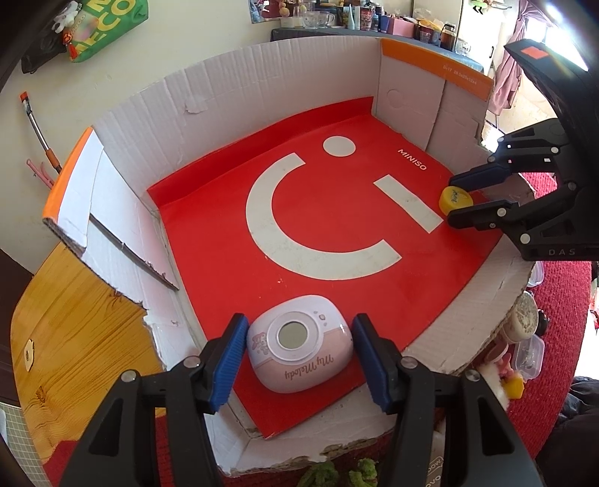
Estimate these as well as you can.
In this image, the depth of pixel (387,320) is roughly thirteen centimetres.
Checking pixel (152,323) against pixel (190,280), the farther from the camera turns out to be pixel (190,280).
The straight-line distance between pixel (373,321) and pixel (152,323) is twelve centimetres.
